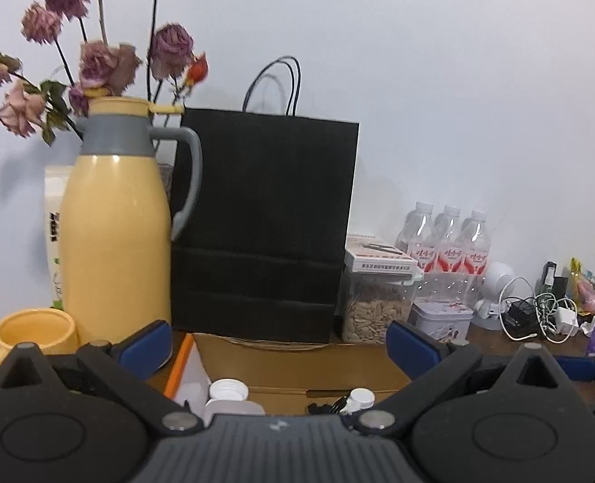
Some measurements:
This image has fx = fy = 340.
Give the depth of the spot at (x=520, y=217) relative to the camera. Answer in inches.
It's about 24.7 inches away.
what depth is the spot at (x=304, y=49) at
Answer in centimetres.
51.6 centimetres from the camera.
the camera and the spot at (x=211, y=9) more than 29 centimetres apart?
yes
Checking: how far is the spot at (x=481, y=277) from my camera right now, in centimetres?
58.6 centimetres from the camera.
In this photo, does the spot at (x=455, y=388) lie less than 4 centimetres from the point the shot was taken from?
no
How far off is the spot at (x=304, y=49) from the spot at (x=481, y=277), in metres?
The distance is about 0.531 metres.
